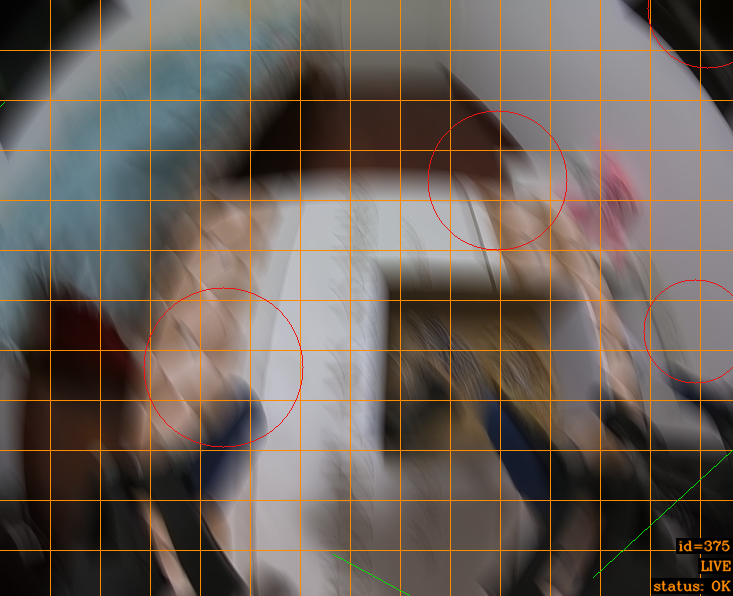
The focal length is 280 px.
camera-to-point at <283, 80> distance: 82 centimeters
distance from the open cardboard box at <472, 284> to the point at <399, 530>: 21 centimeters
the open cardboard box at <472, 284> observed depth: 21 centimeters
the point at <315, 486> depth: 19 centimeters
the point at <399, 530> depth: 17 centimeters
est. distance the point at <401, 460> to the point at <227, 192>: 123 centimeters
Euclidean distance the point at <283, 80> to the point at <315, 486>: 128 centimeters
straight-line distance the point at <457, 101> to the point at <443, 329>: 205 centimeters
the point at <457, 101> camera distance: 151 centimeters
